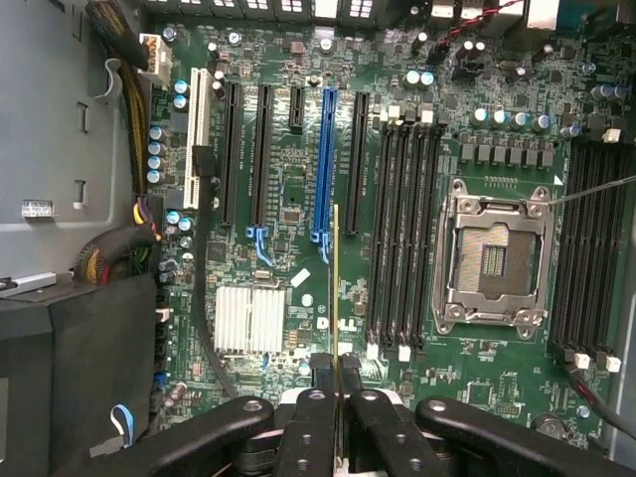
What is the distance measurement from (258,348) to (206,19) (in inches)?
8.47

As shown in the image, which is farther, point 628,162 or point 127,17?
point 628,162

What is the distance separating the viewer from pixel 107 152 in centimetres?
22.0

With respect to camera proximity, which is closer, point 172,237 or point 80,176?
point 80,176

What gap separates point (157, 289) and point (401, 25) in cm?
23.5

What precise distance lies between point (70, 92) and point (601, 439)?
0.387m

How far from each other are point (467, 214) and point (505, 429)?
0.607 ft

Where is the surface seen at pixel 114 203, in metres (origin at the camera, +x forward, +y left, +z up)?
(0.231, 0.120, 0.024)

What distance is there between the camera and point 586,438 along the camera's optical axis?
10.64 inches

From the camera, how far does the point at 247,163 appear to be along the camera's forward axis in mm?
255

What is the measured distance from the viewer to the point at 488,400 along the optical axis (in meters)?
0.268

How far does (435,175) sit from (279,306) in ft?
0.433

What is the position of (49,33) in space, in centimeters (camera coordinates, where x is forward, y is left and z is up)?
(16.6, 11.5, 9.0)

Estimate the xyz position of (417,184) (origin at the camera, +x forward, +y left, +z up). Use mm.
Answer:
(253, -65, 38)

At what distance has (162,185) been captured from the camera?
25.5cm

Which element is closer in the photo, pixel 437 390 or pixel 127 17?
pixel 127 17

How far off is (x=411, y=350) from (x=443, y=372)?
31 mm

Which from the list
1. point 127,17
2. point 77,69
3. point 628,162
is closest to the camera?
point 77,69

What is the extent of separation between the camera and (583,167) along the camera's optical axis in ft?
0.839

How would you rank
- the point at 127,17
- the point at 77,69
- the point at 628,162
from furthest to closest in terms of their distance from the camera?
the point at 628,162, the point at 127,17, the point at 77,69

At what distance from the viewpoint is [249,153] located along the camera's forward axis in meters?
0.255

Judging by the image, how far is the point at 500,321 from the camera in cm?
25.8

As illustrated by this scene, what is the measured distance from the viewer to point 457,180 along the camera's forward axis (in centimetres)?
25.6
